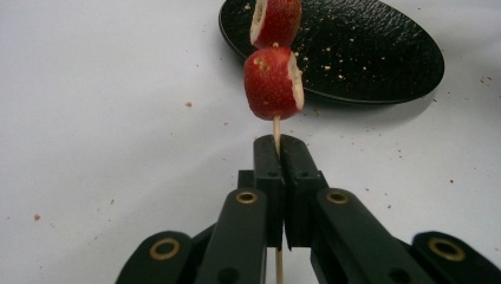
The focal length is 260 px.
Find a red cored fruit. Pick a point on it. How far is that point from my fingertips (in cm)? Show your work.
Where the fingertips would meet: pixel (272, 159), depth ≈ 11.4 cm
Red cored fruit: pixel (272, 73), depth ≈ 8.5 cm
Forward = object depth − fingertip depth = 8.5 − 11.4 = -2.9 cm
Right of the fingertips ≈ -0.2 cm
Down from the fingertips ≈ -3.0 cm
Straight-line distance = √(forward² + right² + down²) = √((-2.9)² + (-0.2)² + (-3.0)²) = 4.2 cm
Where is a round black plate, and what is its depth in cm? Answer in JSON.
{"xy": [371, 59], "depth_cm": 23.7}
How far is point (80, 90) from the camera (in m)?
0.186
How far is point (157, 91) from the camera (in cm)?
19.4
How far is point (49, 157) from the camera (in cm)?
15.0
